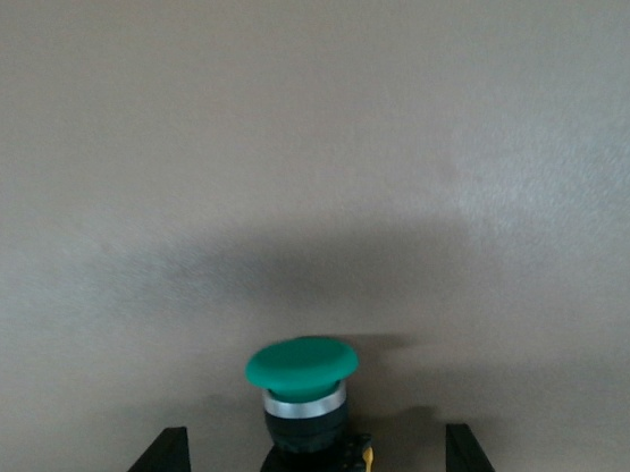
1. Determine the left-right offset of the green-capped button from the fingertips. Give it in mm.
4 to the left
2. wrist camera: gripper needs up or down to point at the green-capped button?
up
